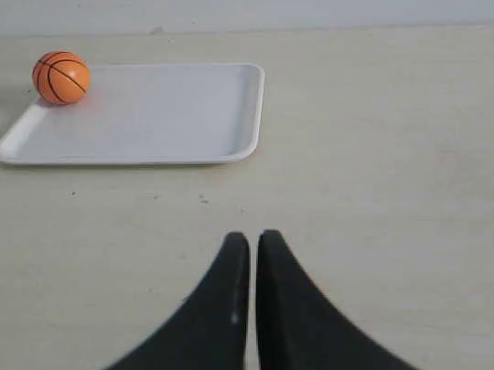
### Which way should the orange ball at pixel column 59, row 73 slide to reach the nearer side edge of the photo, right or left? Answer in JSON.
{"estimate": "left"}

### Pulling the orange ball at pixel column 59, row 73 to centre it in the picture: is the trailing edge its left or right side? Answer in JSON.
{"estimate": "left"}

